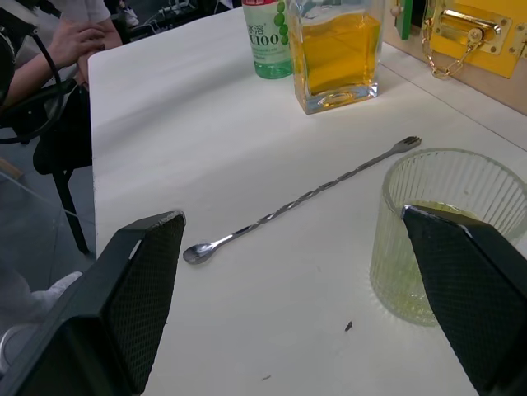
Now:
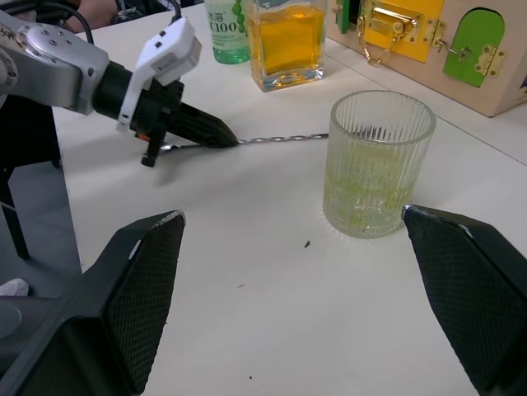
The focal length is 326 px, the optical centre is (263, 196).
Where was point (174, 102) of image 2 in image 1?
moved
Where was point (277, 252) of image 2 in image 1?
[310, 333]
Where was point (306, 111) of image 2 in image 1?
[356, 140]
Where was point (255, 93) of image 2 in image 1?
[298, 116]
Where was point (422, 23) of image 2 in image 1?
[508, 30]
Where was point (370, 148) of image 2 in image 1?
hidden
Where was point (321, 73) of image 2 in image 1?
[375, 88]
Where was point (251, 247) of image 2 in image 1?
[281, 323]
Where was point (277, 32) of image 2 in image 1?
[323, 48]
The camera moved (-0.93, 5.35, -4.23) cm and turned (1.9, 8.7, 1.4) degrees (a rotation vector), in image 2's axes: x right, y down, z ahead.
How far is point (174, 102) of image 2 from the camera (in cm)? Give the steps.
In image 1: it moved, so can't triangulate
Depth by eye ≈ 29.5 cm
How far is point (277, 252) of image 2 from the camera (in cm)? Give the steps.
In image 1: (310, 333)
Lens distortion: small
Without the rotation = (310, 333) rotated by (-1.9, -8.7, -1.4) degrees = (264, 344)
Parallax in y = 344 - 252 = 92 px
Pixels from centre = 344 - 196 = 148 px
Depth = (focal length · move down - pixels from centre · move ahead) / parallax = (326 · 5.35 - 148 · (-4.23)) / 92 = (1744.1 - (-626.04)) / 92 = 2370.14 / 92 = 25.8 cm
